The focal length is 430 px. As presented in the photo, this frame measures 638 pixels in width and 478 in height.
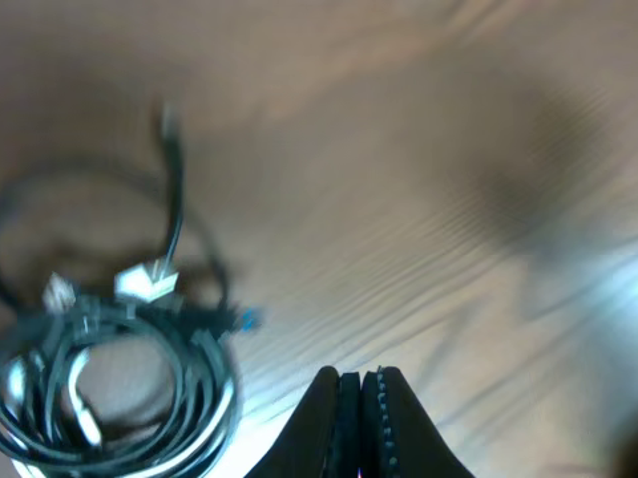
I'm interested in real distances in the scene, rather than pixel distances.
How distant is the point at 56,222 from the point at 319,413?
217mm

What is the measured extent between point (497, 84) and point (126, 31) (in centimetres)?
26.9

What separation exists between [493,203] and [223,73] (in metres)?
0.215

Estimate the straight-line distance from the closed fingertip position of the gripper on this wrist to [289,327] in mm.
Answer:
175

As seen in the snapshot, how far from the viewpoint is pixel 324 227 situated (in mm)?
281

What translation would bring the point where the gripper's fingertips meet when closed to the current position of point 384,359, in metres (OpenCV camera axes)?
(0.036, 0.046, 0.188)

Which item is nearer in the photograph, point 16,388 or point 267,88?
point 16,388

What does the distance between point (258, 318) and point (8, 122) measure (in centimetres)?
16.5

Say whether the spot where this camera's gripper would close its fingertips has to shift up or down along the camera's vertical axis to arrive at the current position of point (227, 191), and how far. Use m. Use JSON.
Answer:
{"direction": "up", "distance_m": 0.062}

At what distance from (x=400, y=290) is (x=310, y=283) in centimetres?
6.4

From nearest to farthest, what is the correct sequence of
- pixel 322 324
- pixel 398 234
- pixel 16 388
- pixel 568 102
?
pixel 16 388 → pixel 322 324 → pixel 398 234 → pixel 568 102

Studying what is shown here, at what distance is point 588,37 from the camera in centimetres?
38.4

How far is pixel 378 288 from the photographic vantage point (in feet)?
0.943

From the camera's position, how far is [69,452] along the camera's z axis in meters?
0.221

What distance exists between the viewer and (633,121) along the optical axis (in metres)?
0.391

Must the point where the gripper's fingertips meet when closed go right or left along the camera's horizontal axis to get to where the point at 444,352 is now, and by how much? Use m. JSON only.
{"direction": "right", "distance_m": 0.081}

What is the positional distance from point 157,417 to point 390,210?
0.187m

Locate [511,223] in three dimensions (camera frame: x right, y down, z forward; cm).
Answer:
(15.2, -1.2, 32.9)

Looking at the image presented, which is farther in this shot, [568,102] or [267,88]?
[568,102]

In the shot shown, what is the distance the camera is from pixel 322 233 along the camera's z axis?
11.03 inches

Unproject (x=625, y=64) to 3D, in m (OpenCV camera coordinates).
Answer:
(0.303, -0.174, 0.397)

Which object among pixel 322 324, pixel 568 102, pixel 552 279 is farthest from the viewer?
pixel 568 102

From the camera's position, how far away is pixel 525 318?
0.323 m

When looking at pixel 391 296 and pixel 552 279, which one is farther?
pixel 552 279

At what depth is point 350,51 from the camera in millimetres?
301

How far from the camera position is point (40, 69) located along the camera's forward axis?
242mm

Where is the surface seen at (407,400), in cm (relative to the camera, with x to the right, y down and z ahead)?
(1.6, 2.8, 7.4)
